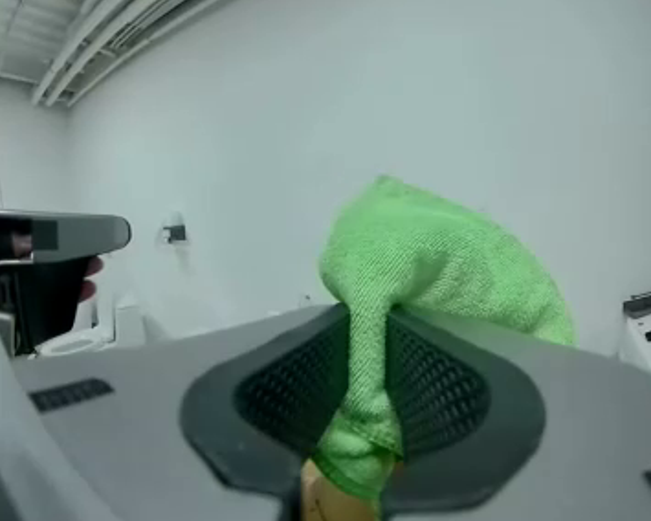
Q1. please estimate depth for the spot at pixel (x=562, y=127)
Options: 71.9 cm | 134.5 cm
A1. 71.9 cm

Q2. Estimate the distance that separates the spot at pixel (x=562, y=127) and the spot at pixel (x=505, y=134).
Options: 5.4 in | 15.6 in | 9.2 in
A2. 9.2 in

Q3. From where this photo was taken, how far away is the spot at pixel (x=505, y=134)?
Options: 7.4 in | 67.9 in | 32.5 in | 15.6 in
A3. 32.5 in

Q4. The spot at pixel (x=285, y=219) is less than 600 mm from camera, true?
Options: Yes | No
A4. No

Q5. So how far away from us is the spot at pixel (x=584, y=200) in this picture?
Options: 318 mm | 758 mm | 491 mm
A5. 758 mm

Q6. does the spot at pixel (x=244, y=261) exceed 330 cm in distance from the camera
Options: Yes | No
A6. No

